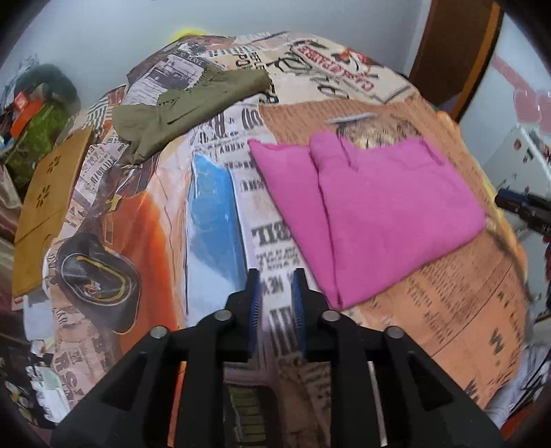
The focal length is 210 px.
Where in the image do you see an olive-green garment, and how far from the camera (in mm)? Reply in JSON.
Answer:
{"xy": [193, 107], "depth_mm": 305}

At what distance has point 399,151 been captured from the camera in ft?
0.751

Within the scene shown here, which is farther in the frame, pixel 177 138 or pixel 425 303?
pixel 177 138

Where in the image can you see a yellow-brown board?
(45, 203)

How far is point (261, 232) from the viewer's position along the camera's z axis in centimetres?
16.3

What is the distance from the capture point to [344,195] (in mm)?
172

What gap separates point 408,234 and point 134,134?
448mm

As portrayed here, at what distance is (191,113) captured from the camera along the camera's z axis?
297 mm

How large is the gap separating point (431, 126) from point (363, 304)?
438mm

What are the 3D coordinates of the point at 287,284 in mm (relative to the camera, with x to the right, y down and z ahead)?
(7, 42, 137)

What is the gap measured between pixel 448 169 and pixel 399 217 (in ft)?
0.544

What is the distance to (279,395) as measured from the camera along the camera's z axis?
0.315ft

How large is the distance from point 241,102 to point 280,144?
0.465 feet

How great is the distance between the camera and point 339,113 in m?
0.327

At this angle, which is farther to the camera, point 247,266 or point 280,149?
point 280,149

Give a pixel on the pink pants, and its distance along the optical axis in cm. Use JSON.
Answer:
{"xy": [372, 214], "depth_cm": 16.1}

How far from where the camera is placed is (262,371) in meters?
0.105

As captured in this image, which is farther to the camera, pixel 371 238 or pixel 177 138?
pixel 177 138

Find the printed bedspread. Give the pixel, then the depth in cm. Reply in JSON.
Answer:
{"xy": [214, 221], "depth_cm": 17.7}

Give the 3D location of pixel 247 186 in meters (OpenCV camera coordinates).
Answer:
(-0.029, -0.034, 0.200)

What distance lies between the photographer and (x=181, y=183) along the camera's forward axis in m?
0.219
